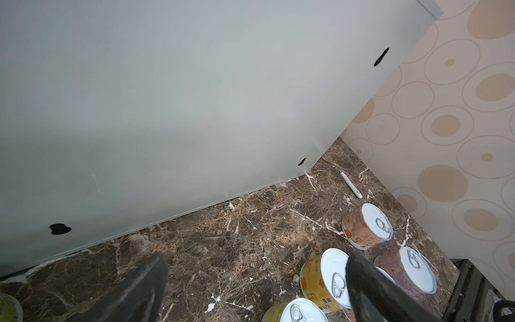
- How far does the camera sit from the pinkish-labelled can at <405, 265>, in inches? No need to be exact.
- I'd say 13 inches.
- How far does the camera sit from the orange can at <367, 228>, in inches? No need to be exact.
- I'd say 14 inches.
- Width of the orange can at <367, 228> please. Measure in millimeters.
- Close to 96 millimeters.
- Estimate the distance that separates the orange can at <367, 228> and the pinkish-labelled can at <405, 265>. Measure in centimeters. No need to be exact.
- About 8 centimeters.
